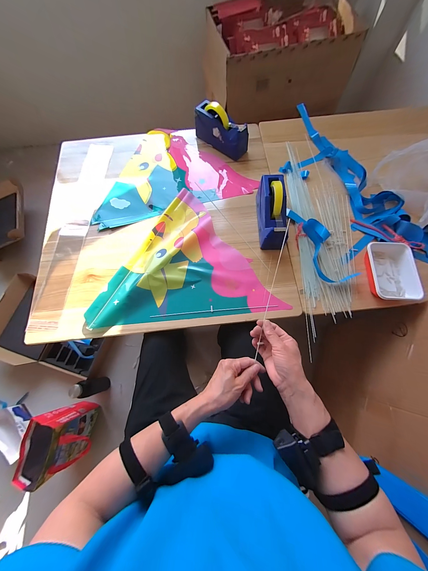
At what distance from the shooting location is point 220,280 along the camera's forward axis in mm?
603

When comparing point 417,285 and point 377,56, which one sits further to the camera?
point 377,56

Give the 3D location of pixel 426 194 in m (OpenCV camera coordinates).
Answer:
(0.635, -0.272, 0.608)

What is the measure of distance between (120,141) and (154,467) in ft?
3.291

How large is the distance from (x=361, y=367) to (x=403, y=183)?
619mm

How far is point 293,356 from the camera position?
0.347m

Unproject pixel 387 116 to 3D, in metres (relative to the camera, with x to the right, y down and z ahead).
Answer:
(0.792, -0.770, 0.926)

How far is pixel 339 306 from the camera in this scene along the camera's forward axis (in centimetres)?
56.1

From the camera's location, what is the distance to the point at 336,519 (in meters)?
0.277

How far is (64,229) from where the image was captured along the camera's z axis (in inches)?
26.31

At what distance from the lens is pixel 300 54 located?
2.732 ft

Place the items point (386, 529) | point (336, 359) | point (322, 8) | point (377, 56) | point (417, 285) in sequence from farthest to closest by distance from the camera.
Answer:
point (377, 56) → point (322, 8) → point (336, 359) → point (417, 285) → point (386, 529)

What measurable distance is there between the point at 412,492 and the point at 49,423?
1020 mm

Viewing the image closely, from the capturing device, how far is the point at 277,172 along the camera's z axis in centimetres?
72.4

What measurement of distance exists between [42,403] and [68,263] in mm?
852

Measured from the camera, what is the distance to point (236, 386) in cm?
34.9

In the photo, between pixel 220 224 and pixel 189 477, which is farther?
pixel 220 224

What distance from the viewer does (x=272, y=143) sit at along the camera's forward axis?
0.775m

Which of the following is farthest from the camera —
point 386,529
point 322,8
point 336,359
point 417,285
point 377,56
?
point 377,56

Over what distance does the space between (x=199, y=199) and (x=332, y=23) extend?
3.540 feet

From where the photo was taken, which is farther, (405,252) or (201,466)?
(405,252)

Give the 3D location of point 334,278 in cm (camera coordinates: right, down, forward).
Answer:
(34.8, -1.9, 58.5)

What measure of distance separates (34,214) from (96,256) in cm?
96.1
